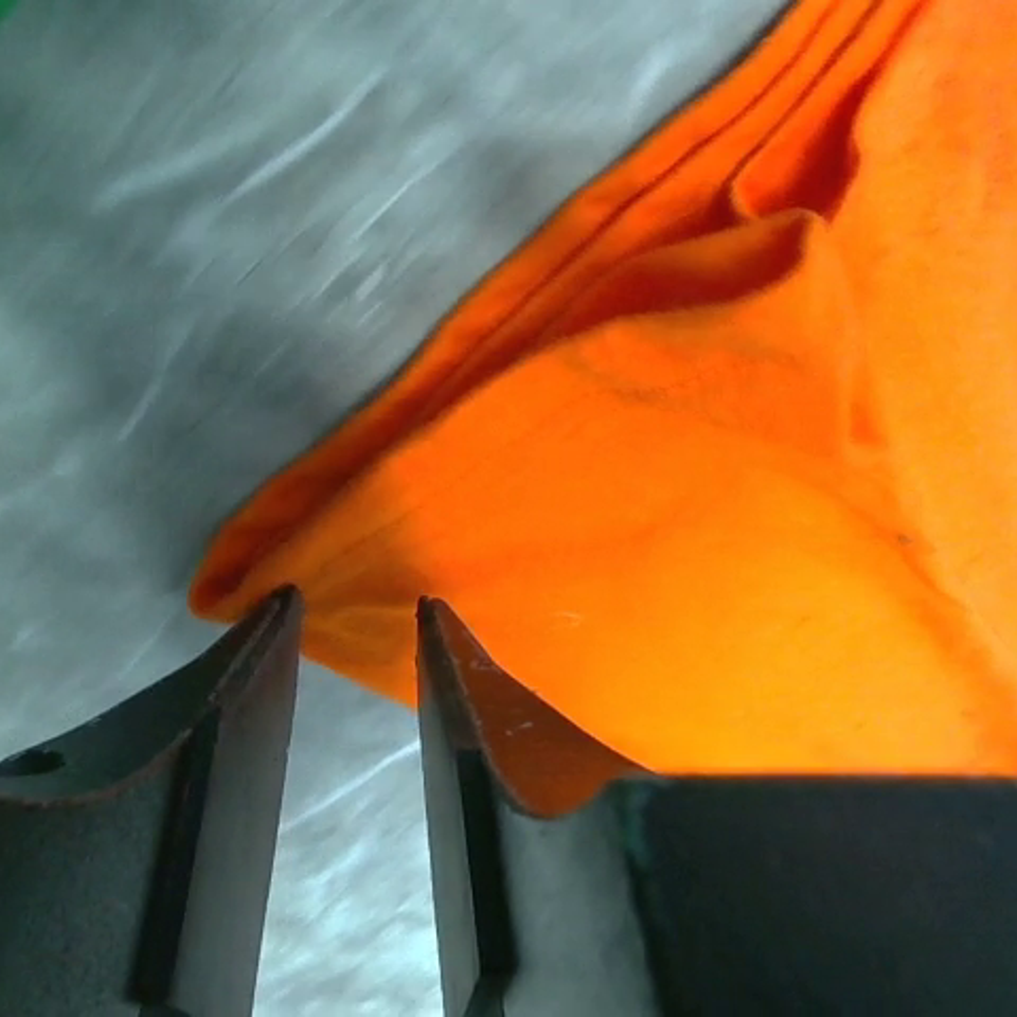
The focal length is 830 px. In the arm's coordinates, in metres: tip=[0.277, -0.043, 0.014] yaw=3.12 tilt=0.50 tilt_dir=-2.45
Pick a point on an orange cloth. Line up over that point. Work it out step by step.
Orange cloth: at (725, 456)
Where the gripper would land: (343, 594)
Gap right in the picture ≈ 0.082 m
Gap up in the picture ≈ 0.015 m
Picture right, in the arm's axes = (cos(yaw), sin(yaw)) = (cos(3.12), sin(3.12)) = (-1.000, 0.022)
Picture up, in the arm's axes = (-sin(yaw), cos(yaw)) = (-0.022, -1.000)
Move = gap right × picture right + gap up × picture up = 0.082 × (-1.000, 0.022) + 0.015 × (-0.022, -1.000) = (-0.082, -0.013) m
Target = tip + move = (0.277, -0.043) + (-0.082, -0.013) = (0.195, -0.056) m
Length of the move = √((-0.082)² + (-0.013)²) = 0.083 m
Lined up before moving (within 0.02 m)? 0.083 ≥ 0.02, so no
